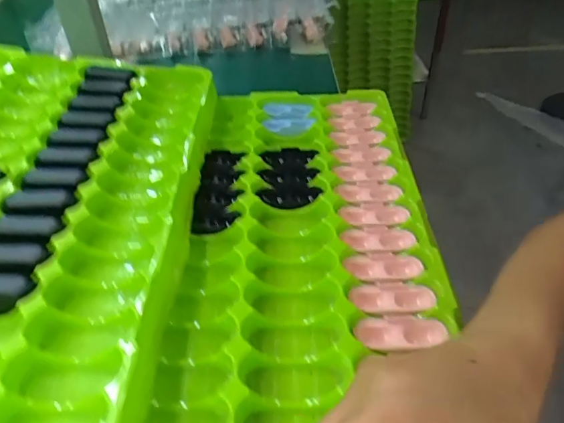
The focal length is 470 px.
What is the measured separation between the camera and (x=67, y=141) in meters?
0.458

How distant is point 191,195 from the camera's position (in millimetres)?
428

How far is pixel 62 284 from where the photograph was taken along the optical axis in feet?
1.116

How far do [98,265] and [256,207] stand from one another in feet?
0.474

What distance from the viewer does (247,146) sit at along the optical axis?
0.494 metres

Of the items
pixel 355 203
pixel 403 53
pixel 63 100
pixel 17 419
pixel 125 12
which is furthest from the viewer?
pixel 403 53

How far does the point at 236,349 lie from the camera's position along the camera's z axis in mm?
317

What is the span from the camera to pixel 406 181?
43.6 cm

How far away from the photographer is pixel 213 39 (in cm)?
71.6

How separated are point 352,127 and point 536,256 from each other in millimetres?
262

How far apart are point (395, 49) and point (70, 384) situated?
4.791ft

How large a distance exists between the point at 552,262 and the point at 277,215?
0.226m

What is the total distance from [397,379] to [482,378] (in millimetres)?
38

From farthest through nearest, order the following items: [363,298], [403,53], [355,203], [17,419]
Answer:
[403,53], [355,203], [363,298], [17,419]

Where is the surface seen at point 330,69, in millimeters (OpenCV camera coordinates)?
(73, -214, 705)

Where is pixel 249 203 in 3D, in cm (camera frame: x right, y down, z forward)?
(-3.0, -0.8, 43.0)

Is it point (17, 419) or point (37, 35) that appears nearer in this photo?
point (17, 419)

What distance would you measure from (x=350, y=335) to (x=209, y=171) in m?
0.235

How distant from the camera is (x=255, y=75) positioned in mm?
710

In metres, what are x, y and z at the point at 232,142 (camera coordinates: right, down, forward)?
(-0.056, -0.078, 0.525)

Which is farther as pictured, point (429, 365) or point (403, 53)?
point (403, 53)

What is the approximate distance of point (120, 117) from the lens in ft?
1.588
